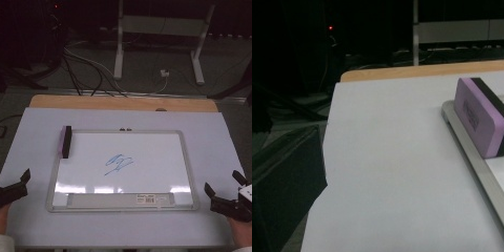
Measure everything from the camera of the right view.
closer to camera (the surface at (437, 212) vs the surface at (343, 184)): The surface at (437, 212).
closer to camera (the surface at (295, 193) vs the surface at (400, 181)): The surface at (295, 193).
closer to camera (the eraser at pixel (481, 118) vs the surface at (316, 119)): The eraser at pixel (481, 118).
